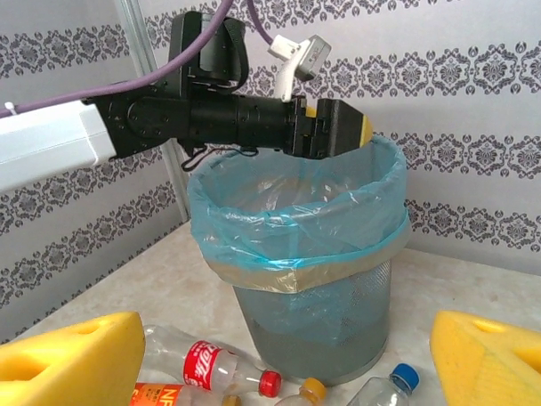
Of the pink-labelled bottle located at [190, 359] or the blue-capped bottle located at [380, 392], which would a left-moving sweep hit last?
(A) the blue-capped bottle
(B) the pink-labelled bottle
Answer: B
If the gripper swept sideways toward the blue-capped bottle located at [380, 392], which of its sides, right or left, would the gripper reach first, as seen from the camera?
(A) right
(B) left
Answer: B
